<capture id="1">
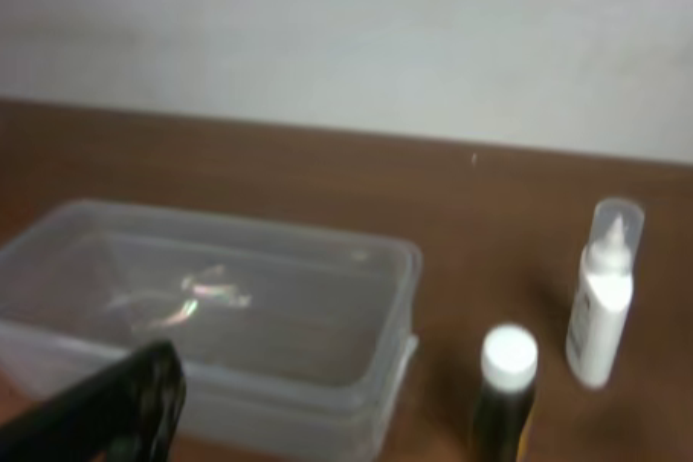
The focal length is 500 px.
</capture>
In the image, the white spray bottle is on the right.
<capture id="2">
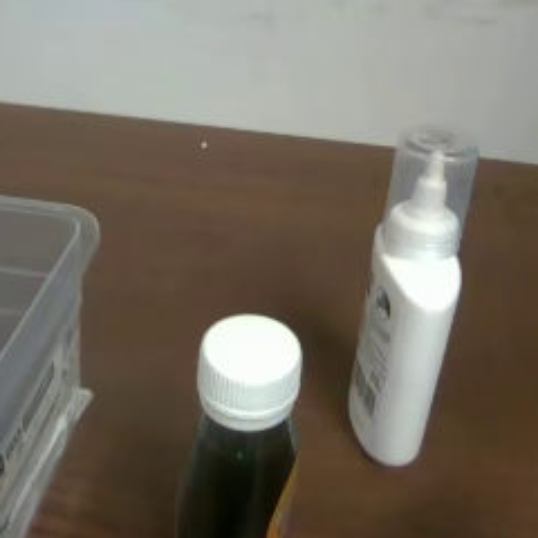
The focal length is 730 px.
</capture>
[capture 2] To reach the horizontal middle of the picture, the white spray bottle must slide left.
